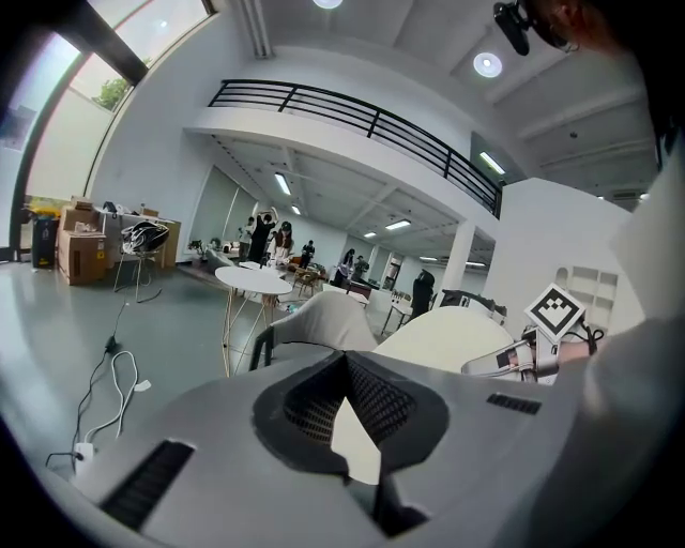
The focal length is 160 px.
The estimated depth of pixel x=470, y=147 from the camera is 246.4 cm.
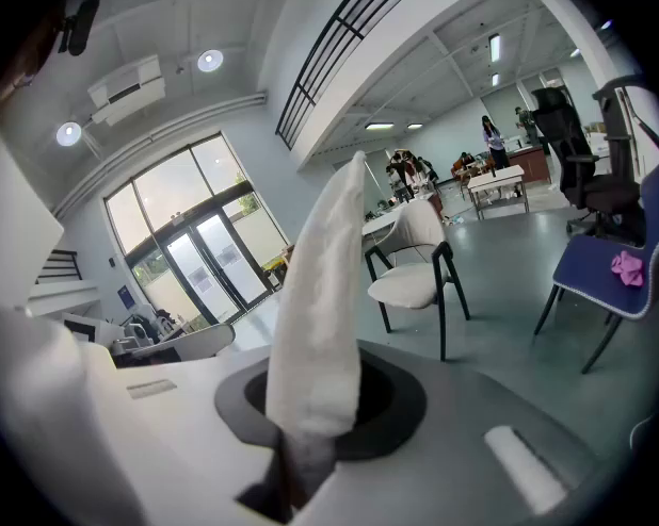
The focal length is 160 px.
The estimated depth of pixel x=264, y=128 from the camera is 336.3 cm.
